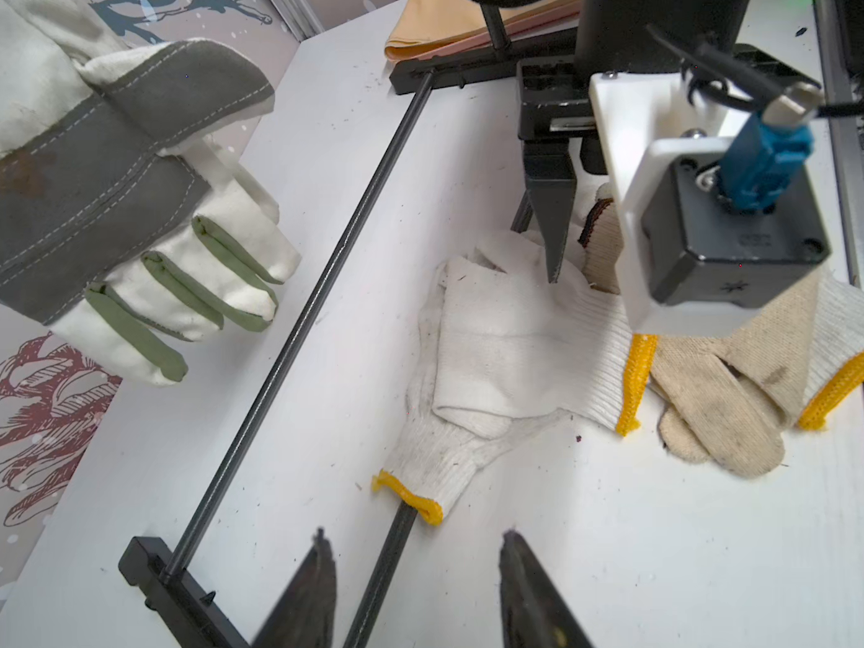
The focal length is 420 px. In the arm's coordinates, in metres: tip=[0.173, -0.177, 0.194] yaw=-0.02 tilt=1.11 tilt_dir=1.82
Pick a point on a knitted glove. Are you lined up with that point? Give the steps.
Knitted glove: at (7, 133)
Going straight down, the gripper lands at: (567, 581)
Gap right in the picture ≈ -0.173 m
Gap up in the picture ≈ 0.164 m
Picture right, in the arm's axes = (cos(yaw), sin(yaw)) = (cos(-0.02), sin(-0.02)) = (1.000, -0.020)
Picture up, in the arm's axes = (-sin(yaw), cos(yaw)) = (0.020, 1.000)
Move = gap right × picture right + gap up × picture up = -0.173 × (1.000, -0.020) + 0.164 × (0.020, 1.000) = (-0.170, 0.167) m
Goal = tip + move = (0.173, -0.177) + (-0.170, 0.167) = (0.003, -0.010) m
Distance to move = √((-0.170)² + 0.167²) = 0.238 m
Lined up (within 0.02 m)? 0.238 ≥ 0.02, so no
